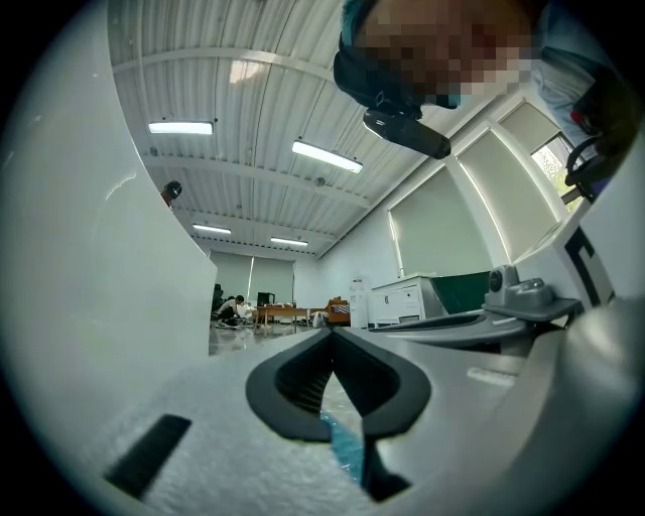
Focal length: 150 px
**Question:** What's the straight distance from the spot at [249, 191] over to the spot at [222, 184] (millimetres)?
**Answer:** 663 millimetres

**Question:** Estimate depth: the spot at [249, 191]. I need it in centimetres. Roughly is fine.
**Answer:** 324 centimetres

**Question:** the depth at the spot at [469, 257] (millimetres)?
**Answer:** 1754 millimetres

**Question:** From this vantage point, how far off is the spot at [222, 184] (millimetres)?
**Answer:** 2927 millimetres

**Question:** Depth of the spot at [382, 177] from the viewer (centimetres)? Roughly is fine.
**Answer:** 299 centimetres

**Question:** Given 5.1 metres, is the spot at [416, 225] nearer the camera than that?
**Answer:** yes

